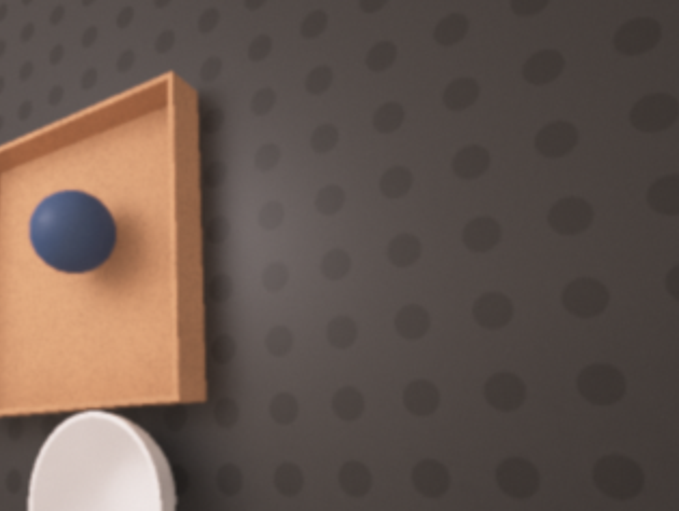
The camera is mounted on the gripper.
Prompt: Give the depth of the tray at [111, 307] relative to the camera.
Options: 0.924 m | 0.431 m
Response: 0.431 m

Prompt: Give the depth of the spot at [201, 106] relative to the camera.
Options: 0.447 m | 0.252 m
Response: 0.447 m

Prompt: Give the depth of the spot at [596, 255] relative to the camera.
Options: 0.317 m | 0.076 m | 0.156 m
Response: 0.317 m

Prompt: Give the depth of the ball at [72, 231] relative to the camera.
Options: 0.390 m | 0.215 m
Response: 0.390 m

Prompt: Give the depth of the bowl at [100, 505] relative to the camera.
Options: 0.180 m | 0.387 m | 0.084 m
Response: 0.387 m

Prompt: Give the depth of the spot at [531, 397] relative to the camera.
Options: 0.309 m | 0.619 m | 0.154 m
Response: 0.309 m

